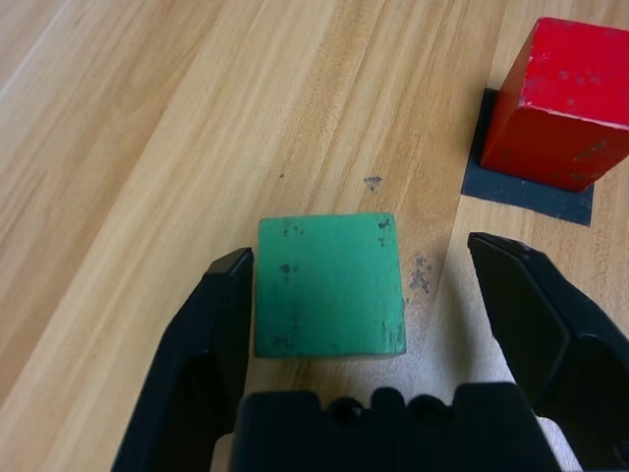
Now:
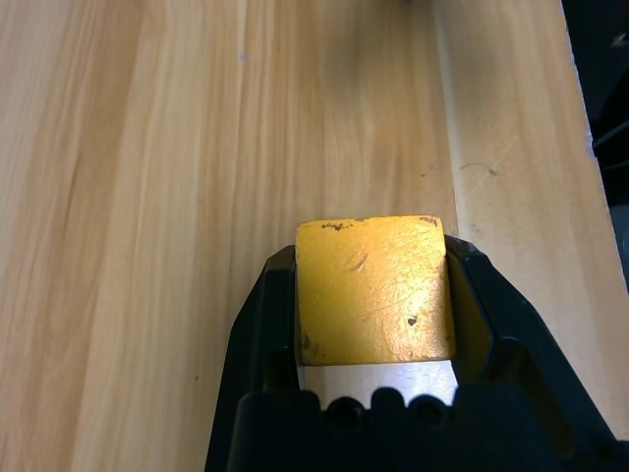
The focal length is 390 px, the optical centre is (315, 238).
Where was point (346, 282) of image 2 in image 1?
moved
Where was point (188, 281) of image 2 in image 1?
[322, 82]
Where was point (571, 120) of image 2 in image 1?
out of view
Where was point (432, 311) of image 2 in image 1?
moved
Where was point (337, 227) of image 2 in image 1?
moved
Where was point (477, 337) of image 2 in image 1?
on the gripper
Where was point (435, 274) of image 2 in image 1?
moved
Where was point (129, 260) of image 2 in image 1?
[260, 44]
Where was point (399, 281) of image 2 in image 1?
moved
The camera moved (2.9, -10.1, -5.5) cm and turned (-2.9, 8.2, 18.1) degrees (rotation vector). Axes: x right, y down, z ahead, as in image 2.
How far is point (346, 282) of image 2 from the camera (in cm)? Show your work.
Same point in image 1: it moved, so can't triangulate
Depth by eye ≈ 11.1 cm
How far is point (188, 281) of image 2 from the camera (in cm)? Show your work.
Same point in image 1: (322, 82)
Lens distortion: small
Without the rotation = (322, 82) rotated by (2.9, -8.2, -18.1) degrees = (212, 71)
Shift in y = 71 - 281 = -210 px
Pixels from centre = 71 - 238 = -167 px
Depth = (focal length · move down - pixels from centre · move ahead) / shift = (390 · (-10.1) - (-167) · (-5.5)) / (-210) = (-3939 - 918.5) / (-210) = -4857.5 / (-210) = 23.1 cm
